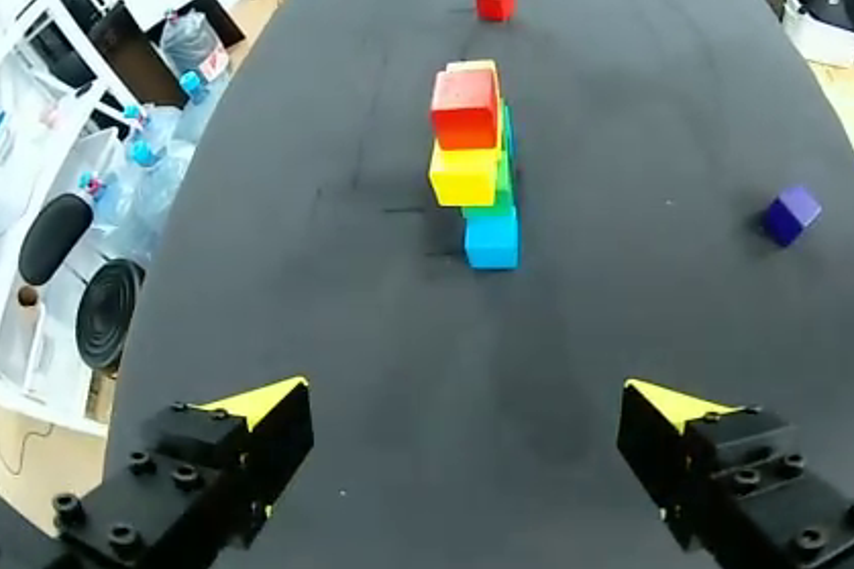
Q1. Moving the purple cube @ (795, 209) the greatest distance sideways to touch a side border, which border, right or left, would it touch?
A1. left

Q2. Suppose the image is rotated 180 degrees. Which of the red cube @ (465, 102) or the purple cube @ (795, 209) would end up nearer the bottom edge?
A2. the red cube

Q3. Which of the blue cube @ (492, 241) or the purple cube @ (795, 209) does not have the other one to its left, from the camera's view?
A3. the blue cube

